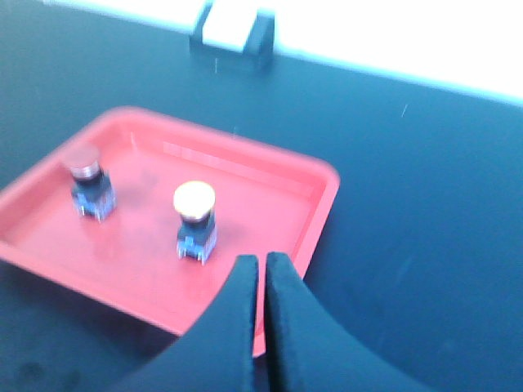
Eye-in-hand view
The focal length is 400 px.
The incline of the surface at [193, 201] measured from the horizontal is 8 degrees.
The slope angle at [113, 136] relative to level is 72 degrees.
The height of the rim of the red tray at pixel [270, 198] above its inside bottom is 2.8 cm.
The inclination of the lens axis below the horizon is 43 degrees.
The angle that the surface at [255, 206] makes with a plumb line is 89 degrees.
